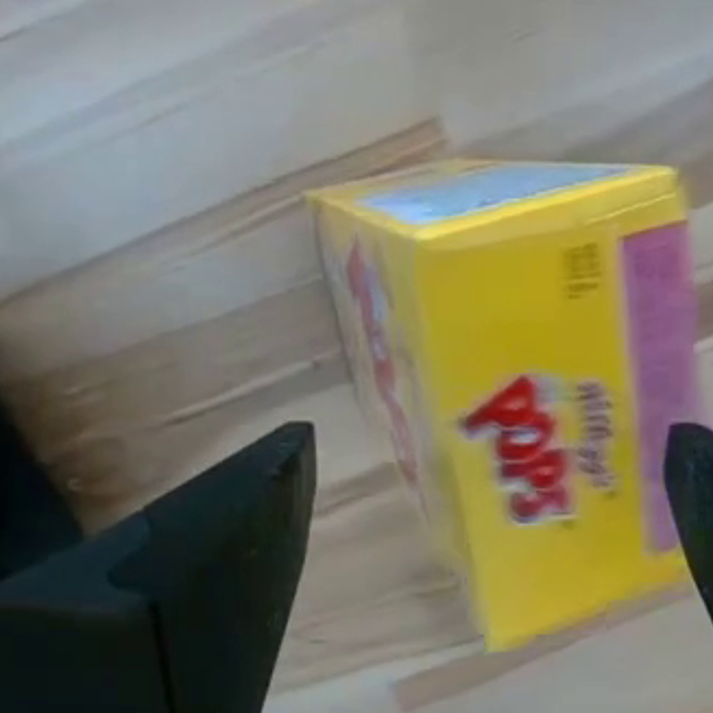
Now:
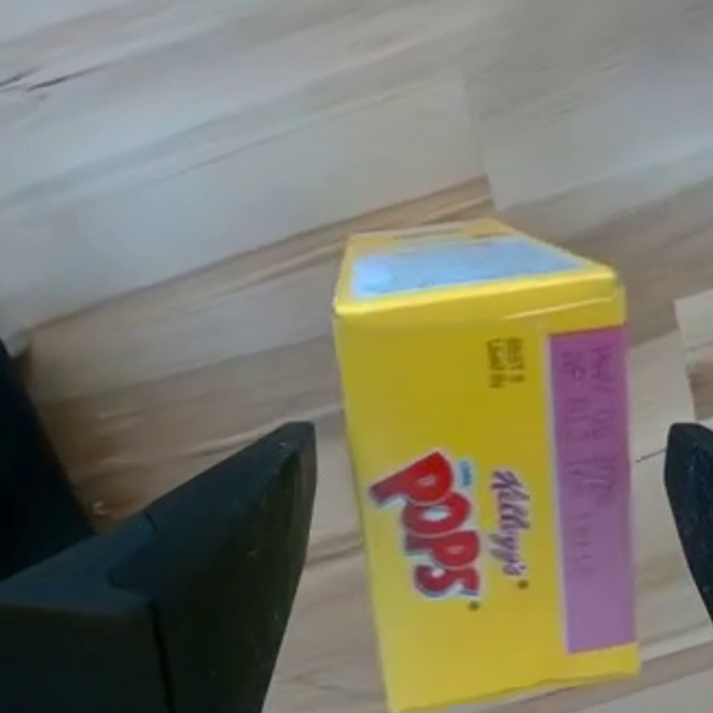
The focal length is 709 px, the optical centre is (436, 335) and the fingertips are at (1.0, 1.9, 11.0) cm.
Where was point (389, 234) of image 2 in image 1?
[352, 183]
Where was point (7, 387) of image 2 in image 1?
out of view
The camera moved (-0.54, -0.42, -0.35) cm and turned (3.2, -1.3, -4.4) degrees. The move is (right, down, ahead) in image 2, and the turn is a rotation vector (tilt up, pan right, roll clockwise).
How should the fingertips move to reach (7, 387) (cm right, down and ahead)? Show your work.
In image 1: out of view, so can't triangulate
Depth ≈ 20.0 cm
Right of the camera = (x - centre x) · depth / focal length = (7 - 436) · 20.0 / 709 = -12.1 cm
Down from the camera = (y - centre y) · depth / focal length = (387 - 335) · 20.0 / 709 = 1.5 cm
From the fingertips = (right, down, depth) - fingertips = (-12.1, 1.5, 20.0) - (1.0, 1.9, 11.0) = (-13.1, -0.4, 9.0) cm
Between the fingers? no
